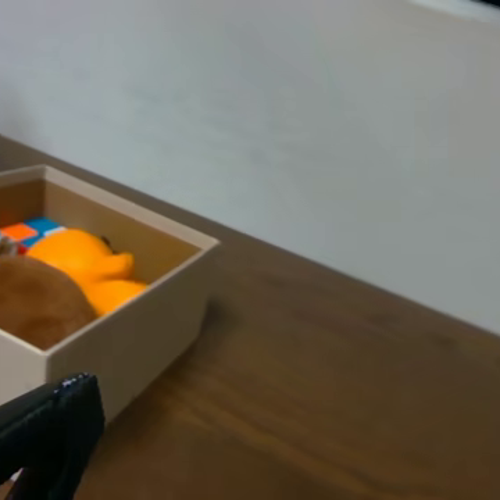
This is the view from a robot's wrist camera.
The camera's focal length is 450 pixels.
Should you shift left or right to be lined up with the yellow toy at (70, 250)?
The answer is left.

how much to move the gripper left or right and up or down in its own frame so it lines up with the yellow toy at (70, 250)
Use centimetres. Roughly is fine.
Go 19 cm left and 8 cm down.

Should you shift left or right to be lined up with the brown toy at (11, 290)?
The answer is left.

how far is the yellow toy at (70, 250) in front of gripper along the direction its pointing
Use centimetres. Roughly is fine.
Roughly 24 cm.

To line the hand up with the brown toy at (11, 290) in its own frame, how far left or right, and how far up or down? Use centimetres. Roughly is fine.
Move the gripper 17 cm left and 6 cm down.

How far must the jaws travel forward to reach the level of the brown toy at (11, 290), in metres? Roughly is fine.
0.15 m along the approach axis.

